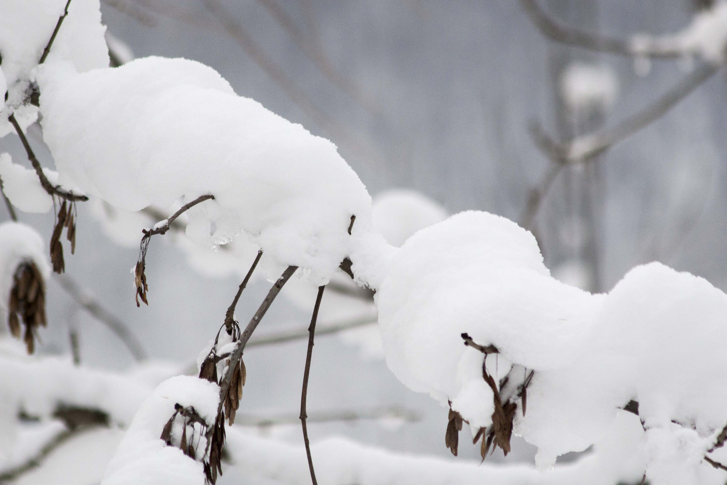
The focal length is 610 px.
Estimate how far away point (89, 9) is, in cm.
58.2
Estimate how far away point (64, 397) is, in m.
0.740
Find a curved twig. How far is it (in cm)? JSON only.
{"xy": [40, 168], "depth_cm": 51.0}
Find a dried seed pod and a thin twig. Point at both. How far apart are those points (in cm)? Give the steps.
Dried seed pod: pixel (27, 303), depth ≈ 56.4 cm
Thin twig: pixel (244, 341), depth ≈ 40.1 cm
Offset in the image plane ≈ 23.2 cm
Depth offset = 56.4 - 40.1 = 16.3 cm
Straight-line distance = √(offset in the image plane² + depth offset²) = √(23.2² + 16.3²) = 28.4 cm
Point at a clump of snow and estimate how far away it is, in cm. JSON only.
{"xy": [204, 156], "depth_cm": 46.1}
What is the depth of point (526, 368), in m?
0.411
